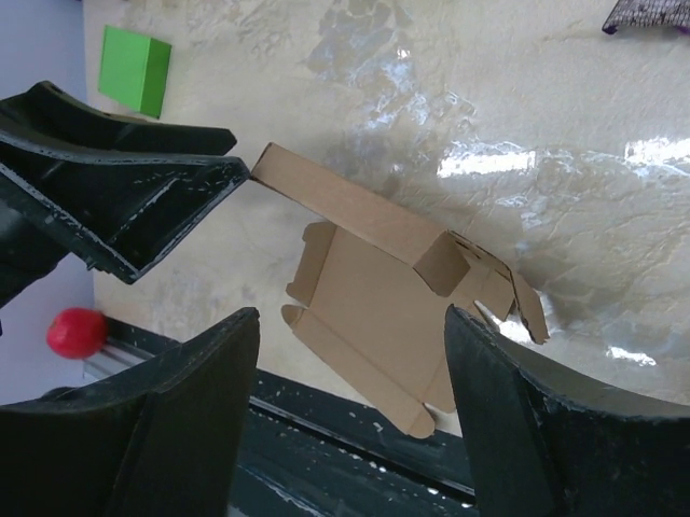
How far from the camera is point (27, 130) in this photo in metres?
0.189

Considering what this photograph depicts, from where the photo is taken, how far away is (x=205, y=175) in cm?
22.1

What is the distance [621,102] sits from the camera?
20.5cm

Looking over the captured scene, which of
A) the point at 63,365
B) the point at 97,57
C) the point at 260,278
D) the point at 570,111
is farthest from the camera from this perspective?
the point at 63,365

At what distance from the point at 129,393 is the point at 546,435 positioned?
71 mm

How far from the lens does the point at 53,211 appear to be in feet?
0.628

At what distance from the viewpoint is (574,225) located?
22.2 centimetres

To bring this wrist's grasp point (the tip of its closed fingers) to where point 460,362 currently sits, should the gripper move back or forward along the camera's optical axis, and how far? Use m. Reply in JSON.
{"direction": "back", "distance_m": 0.025}

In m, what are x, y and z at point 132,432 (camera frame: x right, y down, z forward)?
(-0.034, 0.026, 0.065)

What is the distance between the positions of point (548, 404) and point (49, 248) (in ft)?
0.855

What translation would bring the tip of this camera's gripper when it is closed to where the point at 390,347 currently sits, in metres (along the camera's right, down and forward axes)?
(0.028, 0.041, 0.154)

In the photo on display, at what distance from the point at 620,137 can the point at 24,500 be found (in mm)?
248

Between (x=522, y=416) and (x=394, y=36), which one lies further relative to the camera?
(x=394, y=36)

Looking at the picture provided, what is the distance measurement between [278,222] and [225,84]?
0.508ft

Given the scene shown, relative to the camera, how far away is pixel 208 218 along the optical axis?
44.4cm

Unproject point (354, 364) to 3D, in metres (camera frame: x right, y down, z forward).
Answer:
(0.001, 0.076, 0.326)

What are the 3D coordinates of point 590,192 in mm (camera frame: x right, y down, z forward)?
(122, -37, 216)

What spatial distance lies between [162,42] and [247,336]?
0.462m

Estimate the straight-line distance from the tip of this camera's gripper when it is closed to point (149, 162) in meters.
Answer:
0.134

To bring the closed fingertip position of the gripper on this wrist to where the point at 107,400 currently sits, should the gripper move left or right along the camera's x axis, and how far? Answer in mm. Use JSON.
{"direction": "left", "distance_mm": 39}

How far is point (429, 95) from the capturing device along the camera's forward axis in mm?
271

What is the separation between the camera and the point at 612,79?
20.7cm

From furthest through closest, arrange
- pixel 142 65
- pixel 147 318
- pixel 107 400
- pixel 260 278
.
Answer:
pixel 147 318 > pixel 142 65 > pixel 260 278 > pixel 107 400

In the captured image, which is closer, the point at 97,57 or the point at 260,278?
the point at 260,278

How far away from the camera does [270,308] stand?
0.388 meters

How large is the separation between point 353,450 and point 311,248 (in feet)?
0.534

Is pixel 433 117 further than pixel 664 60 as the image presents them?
Yes
